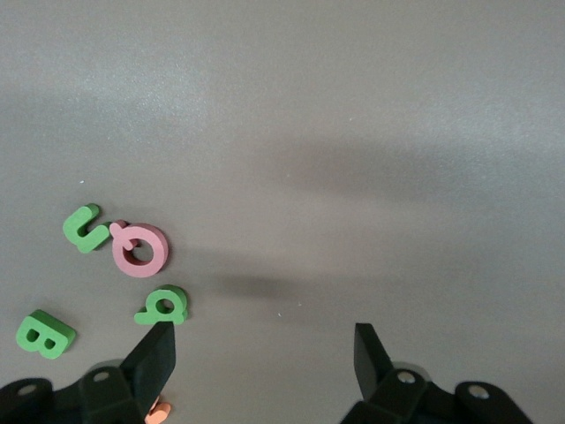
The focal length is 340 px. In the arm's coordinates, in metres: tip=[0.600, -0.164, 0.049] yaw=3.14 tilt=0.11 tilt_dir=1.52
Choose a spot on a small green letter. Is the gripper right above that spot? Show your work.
Small green letter: at (41, 333)
Going straight down, the gripper lands at: (269, 295)
Offset right in the picture ≈ -0.148 m
Offset up in the picture ≈ -0.022 m
Picture right, in the arm's axes = (cos(yaw), sin(yaw)) = (cos(3.14), sin(3.14)) = (-1.000, 0.002)
Picture up, in the arm's axes = (-sin(yaw), cos(yaw)) = (-0.002, -1.000)
Move = offset right · picture right + offset up · picture up = -0.148 · (-1.000, 0.002) + (-0.022) · (-0.002, -1.000) = (0.148, 0.022) m
Goal = tip + move = (0.600, -0.164) + (0.148, 0.022) = (0.748, -0.142) m
Distance to move = √(0.148² + 0.022²) = 0.150 m
Lined up (within 0.02 m)? 0.150 ≥ 0.02, so no
